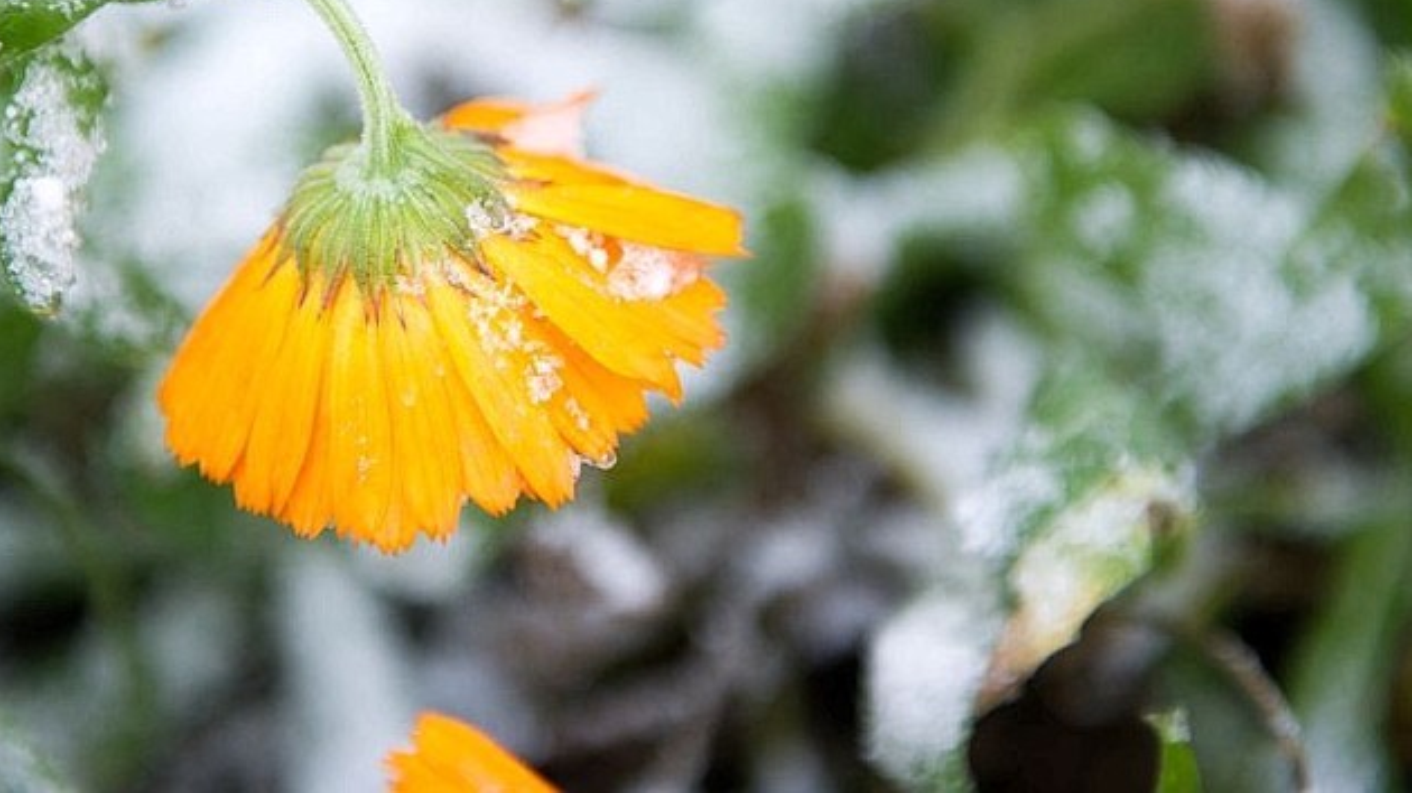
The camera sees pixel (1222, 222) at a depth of 0.281 m.
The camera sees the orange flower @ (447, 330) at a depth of 0.216 m.
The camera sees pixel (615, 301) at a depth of 0.218 m.
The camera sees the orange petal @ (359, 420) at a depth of 0.215 m.
